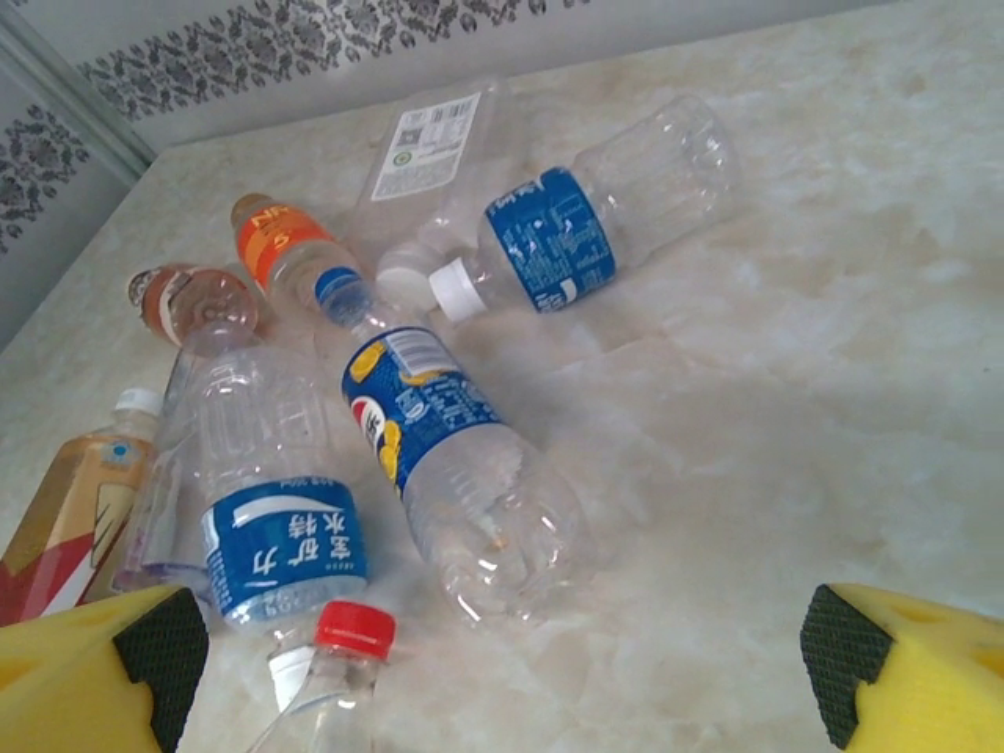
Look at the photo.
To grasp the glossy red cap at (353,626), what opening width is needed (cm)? Something like 1.6 cm.
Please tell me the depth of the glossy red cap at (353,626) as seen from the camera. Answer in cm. 23.1 cm from the camera.
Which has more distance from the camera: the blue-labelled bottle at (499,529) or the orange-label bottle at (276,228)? I'd go with the orange-label bottle.
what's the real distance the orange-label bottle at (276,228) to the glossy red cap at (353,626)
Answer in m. Looks like 0.255 m.
